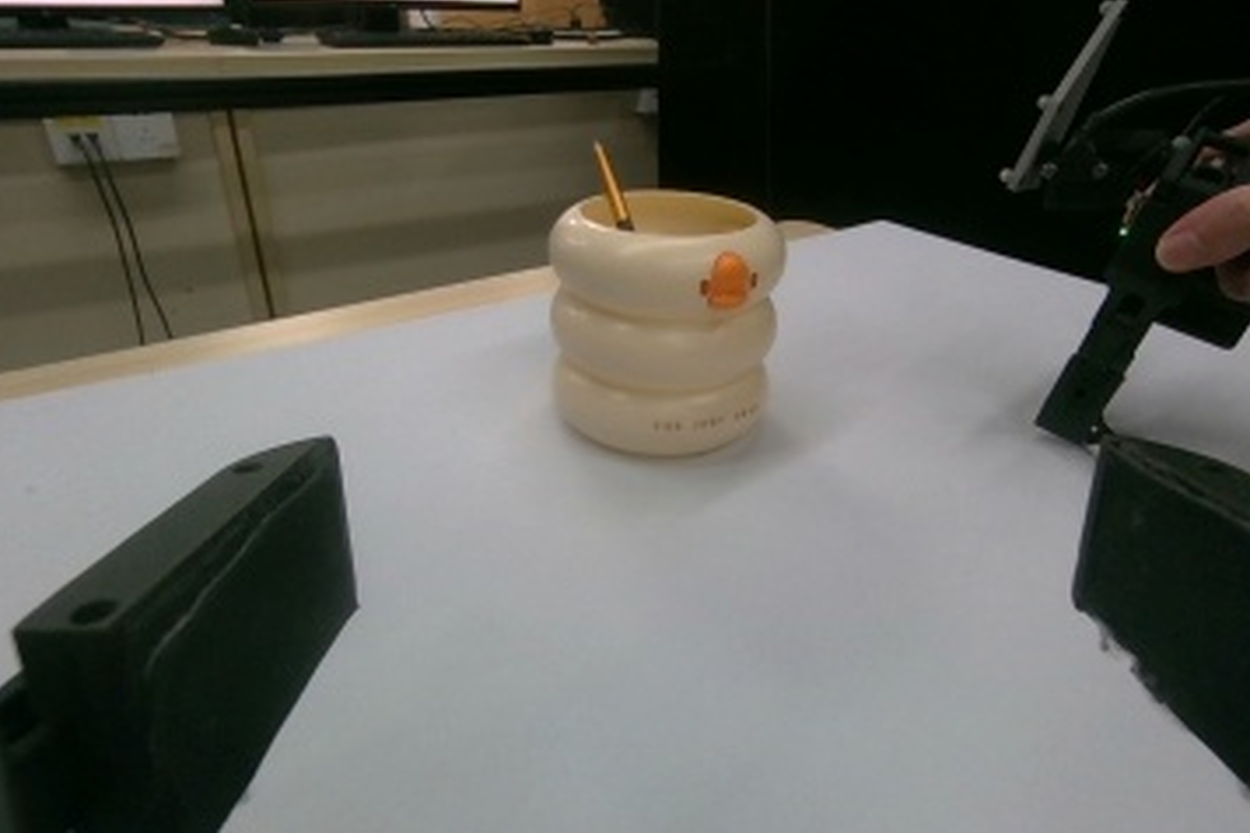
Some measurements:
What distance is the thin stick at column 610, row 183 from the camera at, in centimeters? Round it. 35 cm
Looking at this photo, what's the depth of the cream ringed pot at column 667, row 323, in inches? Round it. 12 in
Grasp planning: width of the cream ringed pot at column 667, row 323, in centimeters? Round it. 10 cm
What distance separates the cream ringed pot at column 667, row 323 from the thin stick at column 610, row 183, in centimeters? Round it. 9 cm
